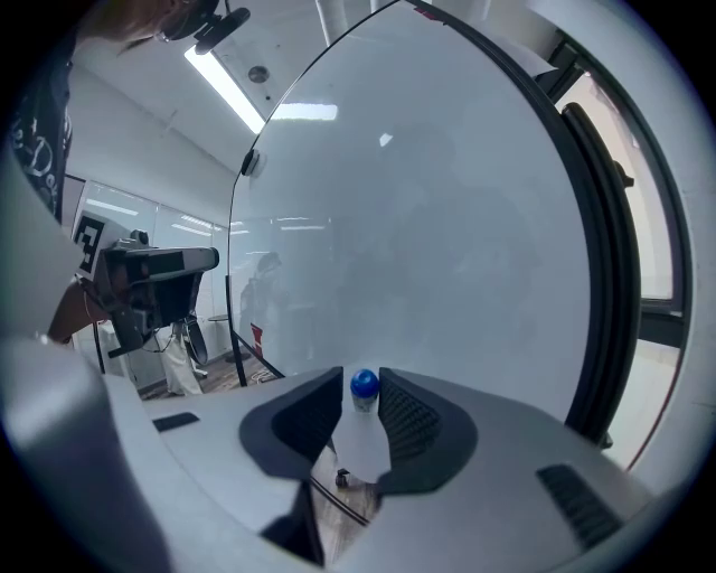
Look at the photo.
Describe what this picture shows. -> A wide-angle view from a gripper shows a small blue-topped object between its dark fingers, with a big whiteboard ahead and another handheld device off to the left in a bright room.
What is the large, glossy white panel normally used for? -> It looks like a whiteboard, which is used for writing and drawing with erasable markers.
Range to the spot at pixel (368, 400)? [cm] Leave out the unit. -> 9.6
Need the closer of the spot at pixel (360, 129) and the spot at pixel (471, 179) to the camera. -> spot at pixel (471, 179)
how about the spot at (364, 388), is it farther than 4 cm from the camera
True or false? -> True.
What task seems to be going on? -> Holding a blue-tipped object near a whiteboard
